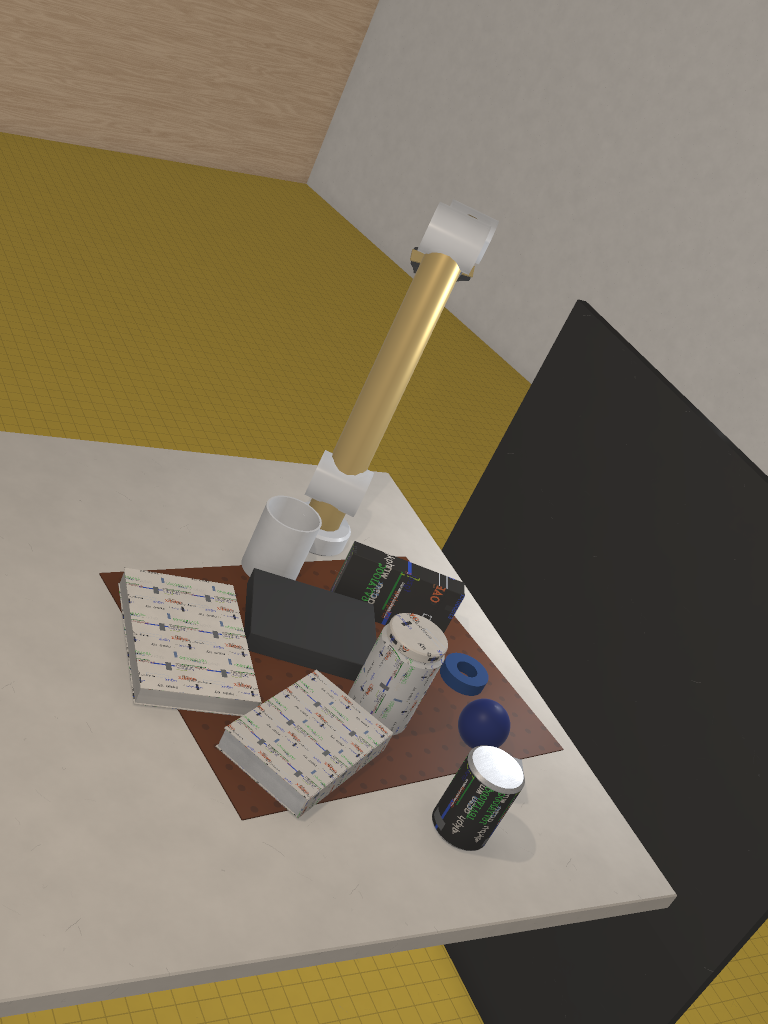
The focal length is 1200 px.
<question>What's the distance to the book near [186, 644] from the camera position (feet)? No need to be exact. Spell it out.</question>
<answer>Five feet</answer>
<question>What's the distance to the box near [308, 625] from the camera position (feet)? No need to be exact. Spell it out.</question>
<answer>Five feet</answer>
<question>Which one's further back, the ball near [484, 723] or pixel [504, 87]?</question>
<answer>Pixel [504, 87]</answer>
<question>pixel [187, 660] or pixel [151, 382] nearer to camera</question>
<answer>Pixel [187, 660]</answer>
